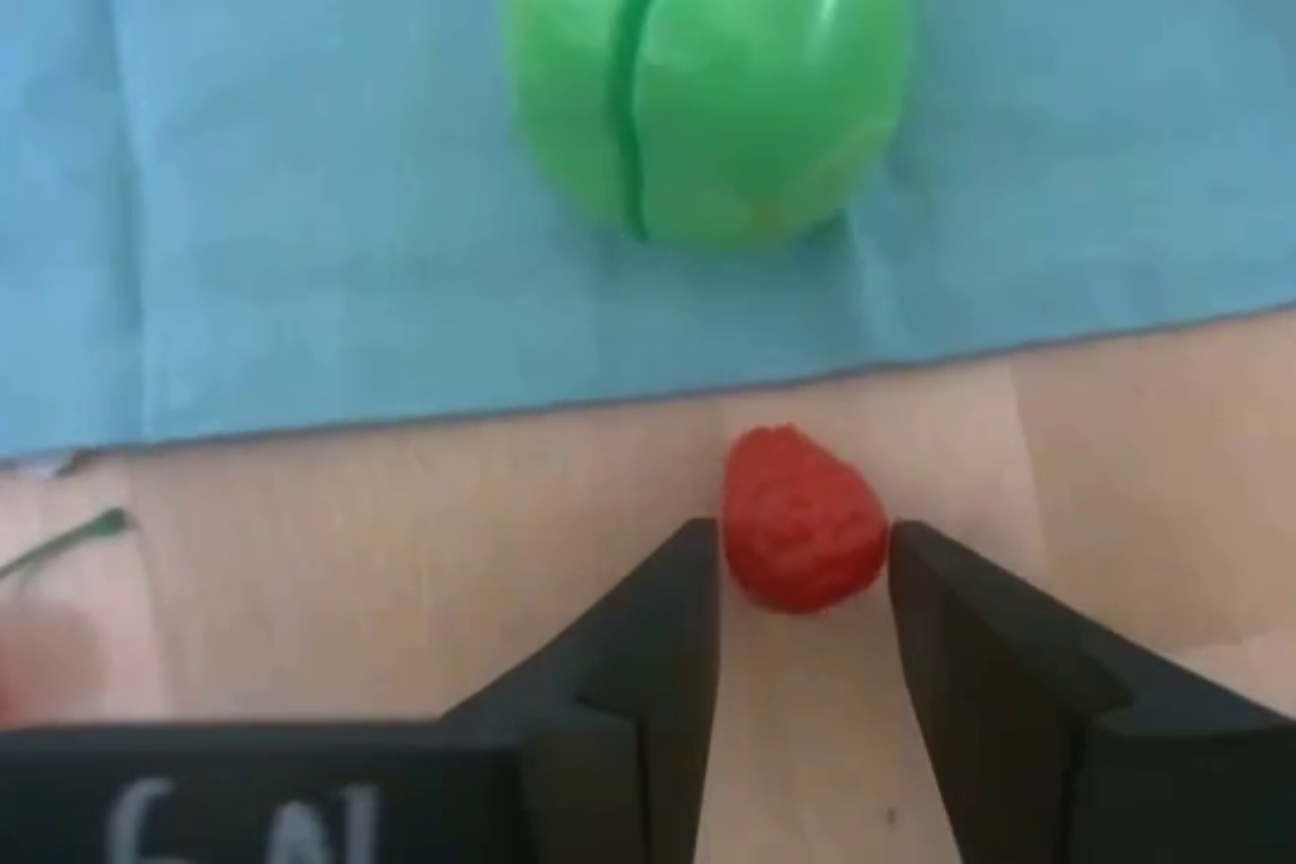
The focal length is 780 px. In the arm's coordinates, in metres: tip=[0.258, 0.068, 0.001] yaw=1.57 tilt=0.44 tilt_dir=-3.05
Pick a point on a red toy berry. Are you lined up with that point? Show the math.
Red toy berry: at (805, 517)
Where the gripper would land: (821, 560)
Gap right in the picture ≈ -0.002 m
Gap up in the picture ≈ 0.006 m
Picture right, in the arm's axes = (cos(yaw), sin(yaw)) = (cos(1.57), sin(1.57)) = (0.001, 1.000)
Picture up, in the arm's axes = (-sin(yaw), cos(yaw)) = (-1.000, 0.001)
Move = gap right × picture right + gap up × picture up = -0.002 × (0.001, 1.000) + 0.006 × (-1.000, 0.001) = (-0.006, -0.002) m
Goal = tip + move = (0.258, 0.068) + (-0.006, -0.002) = (0.252, 0.066) m
Length of the move = √((-0.006)² + (-0.002)²) = 0.006 m
Lined up (within 0.02 m)? 0.006 < 0.02, so yes
